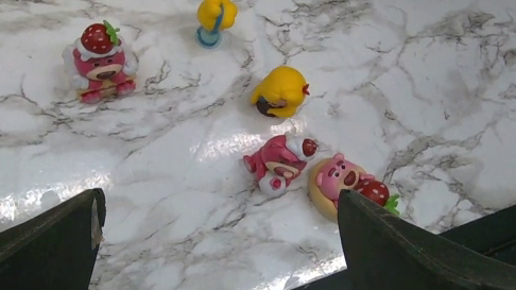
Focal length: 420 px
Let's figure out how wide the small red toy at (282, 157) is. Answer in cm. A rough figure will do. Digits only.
4
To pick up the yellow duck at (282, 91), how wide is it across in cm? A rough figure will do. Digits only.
3
